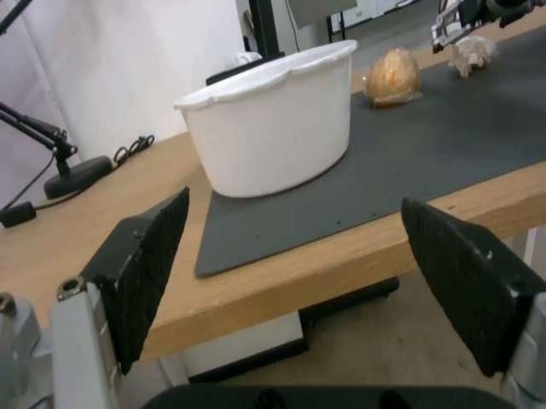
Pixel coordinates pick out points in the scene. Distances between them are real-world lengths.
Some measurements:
The Euclidean distance from pixel (309, 368) to pixel (81, 304) measures 112.3cm.
The straight-line distance between pixel (292, 224) and pixel (58, 76) is 81.7cm.
Relative to the camera, pixel (510, 272) sits at a depth of 7.6cm.
Seen from the camera, pixel (309, 368) lies at a depth of 107.4cm.
